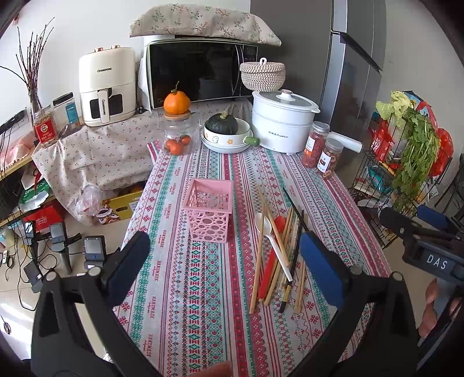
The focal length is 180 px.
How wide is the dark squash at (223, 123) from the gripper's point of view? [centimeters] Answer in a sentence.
A gripper closing on the dark squash at (223, 123) needs an opening of about 10.1 centimeters.

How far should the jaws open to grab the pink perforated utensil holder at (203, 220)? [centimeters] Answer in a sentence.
The span of the pink perforated utensil holder at (203, 220) from edge to edge is 7.4 centimeters.

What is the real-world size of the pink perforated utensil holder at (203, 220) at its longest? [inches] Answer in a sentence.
Measured end to end, the pink perforated utensil holder at (203, 220) is approximately 4.6 inches.

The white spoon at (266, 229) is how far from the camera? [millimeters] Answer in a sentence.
In camera coordinates, the white spoon at (266, 229) has a depth of 353 millimeters.

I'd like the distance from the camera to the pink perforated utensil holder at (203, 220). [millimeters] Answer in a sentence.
The estimated depth of the pink perforated utensil holder at (203, 220) from the camera is 291 millimeters.

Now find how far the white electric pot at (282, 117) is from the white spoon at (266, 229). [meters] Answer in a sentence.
A straight line from the white spoon at (266, 229) to the white electric pot at (282, 117) would be 0.337 meters long.

